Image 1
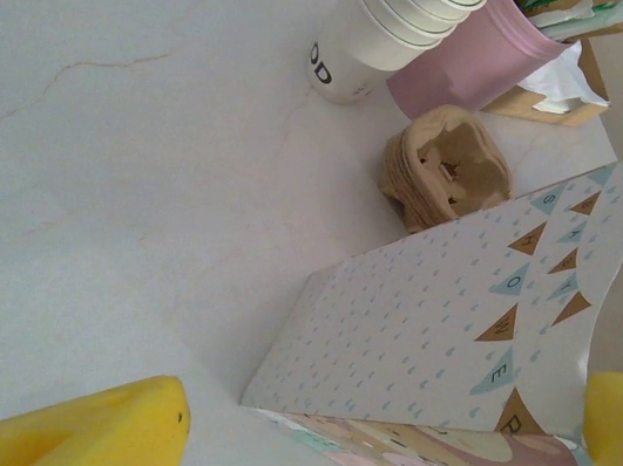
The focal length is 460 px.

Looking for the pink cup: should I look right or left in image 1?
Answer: right
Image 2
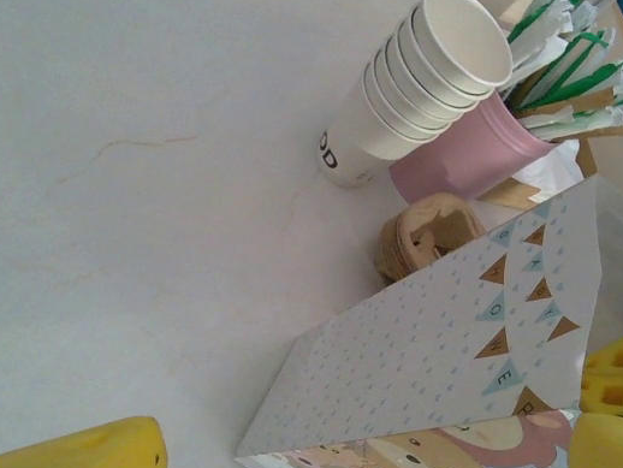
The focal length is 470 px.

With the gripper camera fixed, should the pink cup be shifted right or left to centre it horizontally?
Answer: left
